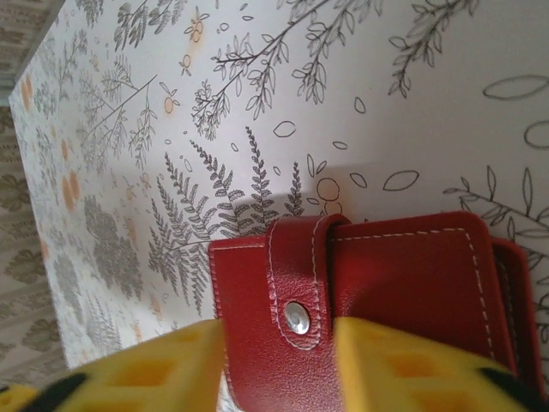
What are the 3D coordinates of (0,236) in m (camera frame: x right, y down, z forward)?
(-0.500, 0.055, 0.598)

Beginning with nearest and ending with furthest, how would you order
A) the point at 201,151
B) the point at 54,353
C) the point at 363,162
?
1. the point at 363,162
2. the point at 201,151
3. the point at 54,353

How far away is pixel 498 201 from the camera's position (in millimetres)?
74

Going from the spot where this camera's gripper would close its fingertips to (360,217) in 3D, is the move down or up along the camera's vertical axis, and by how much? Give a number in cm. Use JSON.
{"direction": "up", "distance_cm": 3.2}

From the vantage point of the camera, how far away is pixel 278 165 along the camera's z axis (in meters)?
0.12

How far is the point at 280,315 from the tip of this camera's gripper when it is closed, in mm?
15

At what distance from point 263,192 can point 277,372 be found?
65mm

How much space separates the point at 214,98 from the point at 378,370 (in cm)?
11.9

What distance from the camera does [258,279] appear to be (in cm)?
11.7

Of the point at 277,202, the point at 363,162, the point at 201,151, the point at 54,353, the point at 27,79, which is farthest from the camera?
the point at 54,353

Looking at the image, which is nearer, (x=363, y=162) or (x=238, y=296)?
(x=363, y=162)

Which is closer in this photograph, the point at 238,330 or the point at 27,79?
the point at 238,330

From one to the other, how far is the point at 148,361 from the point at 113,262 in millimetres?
248

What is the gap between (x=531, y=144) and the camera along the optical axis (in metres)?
0.07

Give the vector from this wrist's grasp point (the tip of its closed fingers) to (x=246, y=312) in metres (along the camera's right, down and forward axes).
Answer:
(-0.012, 0.004, 0.031)

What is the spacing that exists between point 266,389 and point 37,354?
73.4 centimetres

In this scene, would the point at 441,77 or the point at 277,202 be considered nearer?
the point at 441,77

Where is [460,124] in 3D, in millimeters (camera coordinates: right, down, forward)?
(42, -19, 77)

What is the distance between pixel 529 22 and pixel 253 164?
91 millimetres

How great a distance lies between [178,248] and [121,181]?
3.29 inches

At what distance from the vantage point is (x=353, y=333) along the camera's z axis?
0.08 meters

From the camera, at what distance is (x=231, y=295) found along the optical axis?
5.15 inches

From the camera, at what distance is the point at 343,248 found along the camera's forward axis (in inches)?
3.64

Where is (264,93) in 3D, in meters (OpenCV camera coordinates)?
(-0.004, -0.040, 0.121)

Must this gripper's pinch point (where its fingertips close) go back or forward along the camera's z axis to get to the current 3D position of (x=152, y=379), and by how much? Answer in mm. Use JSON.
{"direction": "back", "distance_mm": 21}

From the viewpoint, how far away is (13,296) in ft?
2.02

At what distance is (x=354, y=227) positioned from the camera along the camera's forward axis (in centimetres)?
9.0
